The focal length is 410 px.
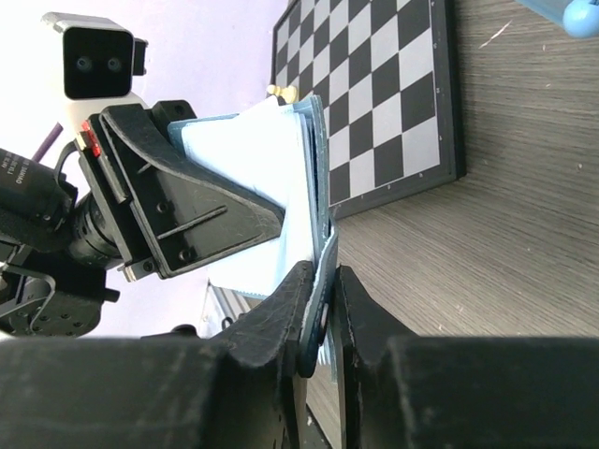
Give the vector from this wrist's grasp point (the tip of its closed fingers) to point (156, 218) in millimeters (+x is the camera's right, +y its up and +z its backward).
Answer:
(-87, 21, -82)

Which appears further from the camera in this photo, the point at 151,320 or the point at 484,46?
the point at 151,320

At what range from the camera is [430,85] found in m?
0.28

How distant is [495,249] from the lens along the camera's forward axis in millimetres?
244

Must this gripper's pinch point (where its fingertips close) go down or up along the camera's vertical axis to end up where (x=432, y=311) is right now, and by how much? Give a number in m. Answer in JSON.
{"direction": "down", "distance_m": 0.046}

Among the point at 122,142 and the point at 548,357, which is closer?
the point at 548,357

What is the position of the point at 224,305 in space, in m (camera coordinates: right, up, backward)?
(-0.130, -0.142, -0.720)

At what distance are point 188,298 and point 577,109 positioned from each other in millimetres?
737

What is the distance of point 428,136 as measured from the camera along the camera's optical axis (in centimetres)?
28.0

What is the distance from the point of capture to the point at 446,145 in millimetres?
263

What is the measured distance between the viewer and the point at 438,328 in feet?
0.91

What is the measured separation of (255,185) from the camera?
8.05 inches

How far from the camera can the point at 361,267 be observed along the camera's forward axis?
0.37 meters

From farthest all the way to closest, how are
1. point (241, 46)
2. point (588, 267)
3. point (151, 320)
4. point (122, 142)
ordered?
point (151, 320)
point (241, 46)
point (122, 142)
point (588, 267)

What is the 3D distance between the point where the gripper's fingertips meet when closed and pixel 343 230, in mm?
254

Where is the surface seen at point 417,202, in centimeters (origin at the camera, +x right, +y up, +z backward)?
(9.3, 1.7, -31.1)

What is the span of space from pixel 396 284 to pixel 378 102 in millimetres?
152

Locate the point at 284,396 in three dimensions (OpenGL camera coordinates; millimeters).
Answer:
(-3, -31, -74)

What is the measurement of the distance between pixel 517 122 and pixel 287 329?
0.732 ft

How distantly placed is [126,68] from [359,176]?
19.1 cm

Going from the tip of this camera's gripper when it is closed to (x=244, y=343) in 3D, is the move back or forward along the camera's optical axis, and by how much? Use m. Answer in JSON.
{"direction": "back", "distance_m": 0.074}

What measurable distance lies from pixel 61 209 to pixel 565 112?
1.049 ft

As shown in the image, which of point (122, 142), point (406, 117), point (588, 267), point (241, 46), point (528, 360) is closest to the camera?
point (528, 360)

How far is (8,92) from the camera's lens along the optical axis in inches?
22.84

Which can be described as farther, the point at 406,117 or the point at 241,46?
the point at 241,46

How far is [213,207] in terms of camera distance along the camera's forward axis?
0.22 metres

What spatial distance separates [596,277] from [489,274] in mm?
64
